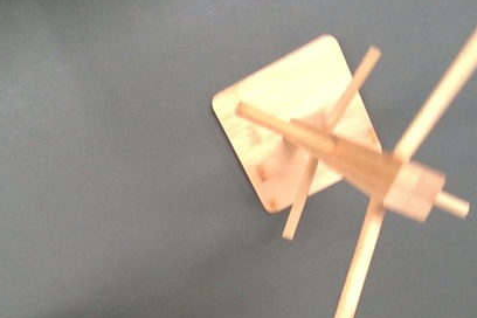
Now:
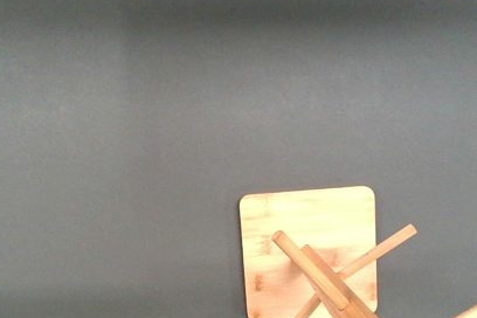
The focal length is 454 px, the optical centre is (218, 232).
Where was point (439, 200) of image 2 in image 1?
[404, 18]
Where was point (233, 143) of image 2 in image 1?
[181, 51]
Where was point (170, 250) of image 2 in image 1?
[168, 179]
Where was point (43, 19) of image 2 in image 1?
out of view
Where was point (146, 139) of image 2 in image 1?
[100, 84]
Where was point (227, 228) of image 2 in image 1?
[211, 135]
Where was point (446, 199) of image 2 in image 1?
[410, 13]
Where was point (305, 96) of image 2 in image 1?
out of view
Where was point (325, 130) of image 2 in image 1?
out of view
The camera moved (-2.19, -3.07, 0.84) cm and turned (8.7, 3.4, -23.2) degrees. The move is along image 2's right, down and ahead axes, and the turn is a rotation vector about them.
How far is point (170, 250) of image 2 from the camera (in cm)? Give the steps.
Same point in image 1: (168, 179)
Lens distortion: small
With the camera's turn undone = (168, 179) rotated by (-8.7, -3.4, 23.2) degrees = (153, 225)
Disparity in y = 225 - 250 = -25 px
Pixels from centre = 225 - 232 = -7 px
Depth = (focal length × move down - pixels from centre × move ahead) / disparity = (454 × (-3.07) - (-7) × 0.84) / (-25) = (-1393.78 - (-5.88)) / (-25) = -1387.9 / (-25) = 55.5 cm
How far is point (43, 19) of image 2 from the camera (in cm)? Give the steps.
Same point in image 1: out of view, so can't triangulate
Estimated depth ≈ 52.1 cm
